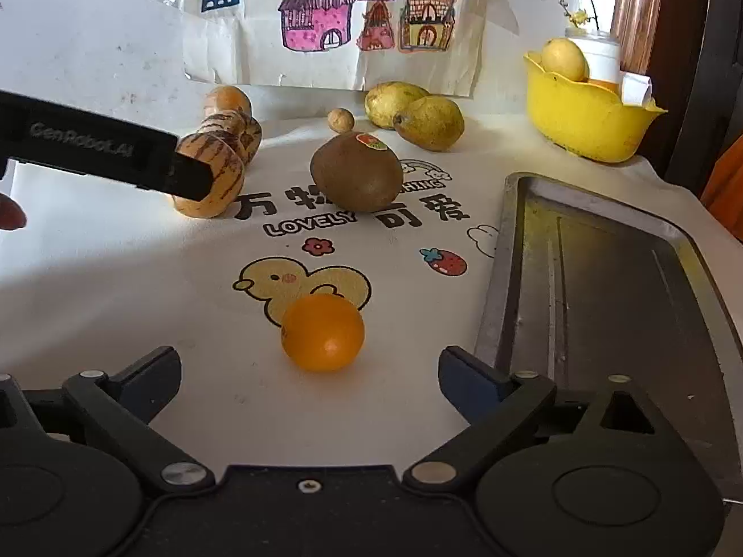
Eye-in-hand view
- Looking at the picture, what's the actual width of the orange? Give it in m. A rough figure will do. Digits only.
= 0.03
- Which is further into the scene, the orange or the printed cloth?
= printed cloth
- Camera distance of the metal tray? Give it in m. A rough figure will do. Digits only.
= 0.24
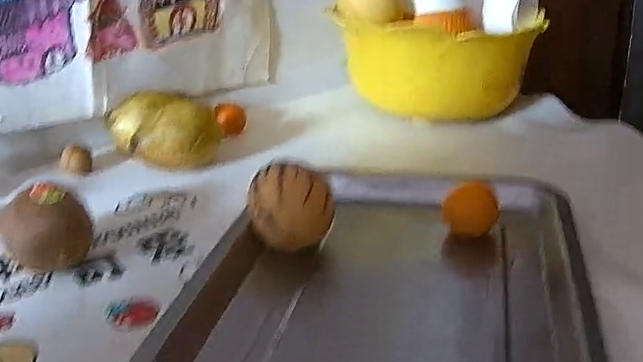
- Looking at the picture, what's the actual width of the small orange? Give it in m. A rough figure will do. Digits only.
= 0.04
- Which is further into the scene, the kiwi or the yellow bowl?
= yellow bowl
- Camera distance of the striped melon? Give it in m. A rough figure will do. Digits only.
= 0.34
